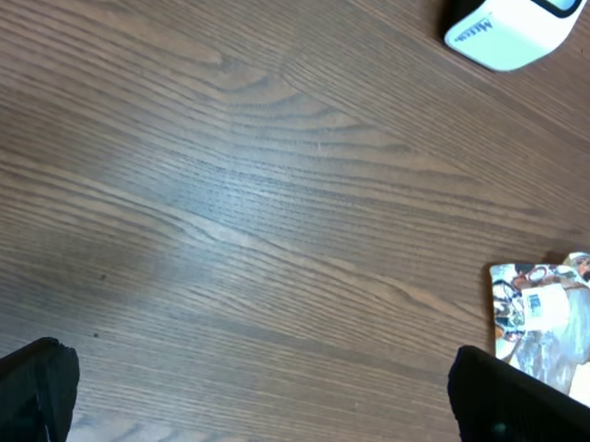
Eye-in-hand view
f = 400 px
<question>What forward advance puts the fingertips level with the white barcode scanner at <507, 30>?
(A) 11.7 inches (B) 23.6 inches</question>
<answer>A</answer>
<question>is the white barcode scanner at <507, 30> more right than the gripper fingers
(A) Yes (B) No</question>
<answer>A</answer>
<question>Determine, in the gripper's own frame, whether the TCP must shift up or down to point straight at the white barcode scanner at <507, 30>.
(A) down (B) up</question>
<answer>B</answer>
